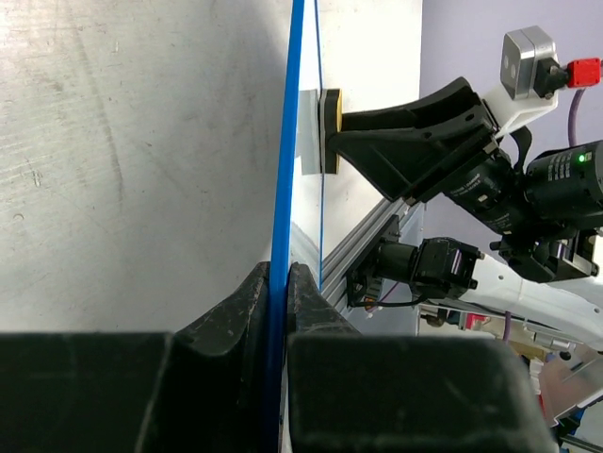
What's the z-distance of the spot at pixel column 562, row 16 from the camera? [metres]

about 0.568 m

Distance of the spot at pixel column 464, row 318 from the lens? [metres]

about 1.661 m

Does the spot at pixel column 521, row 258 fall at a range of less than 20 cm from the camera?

no

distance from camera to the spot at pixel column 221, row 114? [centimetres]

about 27.4 cm

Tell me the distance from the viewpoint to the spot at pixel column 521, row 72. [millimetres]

about 266 mm

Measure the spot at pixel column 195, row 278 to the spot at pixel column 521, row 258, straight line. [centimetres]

about 30.9 cm

